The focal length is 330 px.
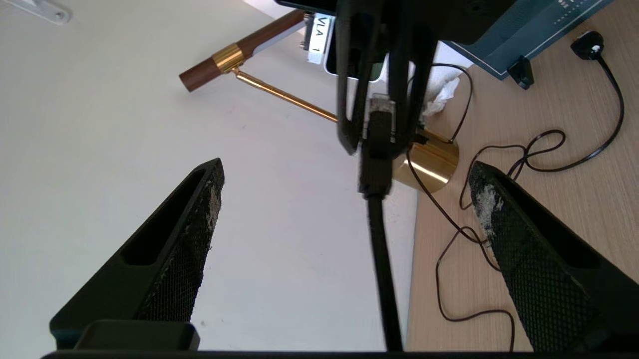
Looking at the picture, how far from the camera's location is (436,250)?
0.56m

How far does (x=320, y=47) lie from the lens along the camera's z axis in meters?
0.25

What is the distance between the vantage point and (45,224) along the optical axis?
1.396 feet

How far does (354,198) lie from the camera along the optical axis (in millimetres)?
623

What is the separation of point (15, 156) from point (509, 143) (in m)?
0.72

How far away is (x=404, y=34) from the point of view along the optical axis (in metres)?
0.14

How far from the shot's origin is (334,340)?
49.9cm

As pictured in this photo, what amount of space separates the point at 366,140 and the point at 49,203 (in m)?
0.50

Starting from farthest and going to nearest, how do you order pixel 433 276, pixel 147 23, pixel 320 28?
pixel 147 23, pixel 433 276, pixel 320 28

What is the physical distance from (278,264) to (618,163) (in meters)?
0.45

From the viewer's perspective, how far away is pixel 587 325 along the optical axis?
0.07 meters

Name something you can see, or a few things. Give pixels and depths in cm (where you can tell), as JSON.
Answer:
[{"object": "ethernet cable", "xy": [380, 235]}, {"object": "brass desk lamp", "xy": [429, 164], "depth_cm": 58.9}, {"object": "thin dark cord", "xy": [576, 163]}]

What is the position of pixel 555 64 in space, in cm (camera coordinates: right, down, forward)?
(35.7, -18.6, 48.4)

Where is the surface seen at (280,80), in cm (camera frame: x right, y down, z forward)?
(-7.9, -22.4, 68.1)

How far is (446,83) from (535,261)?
0.70 metres

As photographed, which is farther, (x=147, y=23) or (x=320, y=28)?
(x=147, y=23)

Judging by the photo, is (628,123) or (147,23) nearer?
(628,123)

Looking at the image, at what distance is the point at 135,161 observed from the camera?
1.647ft
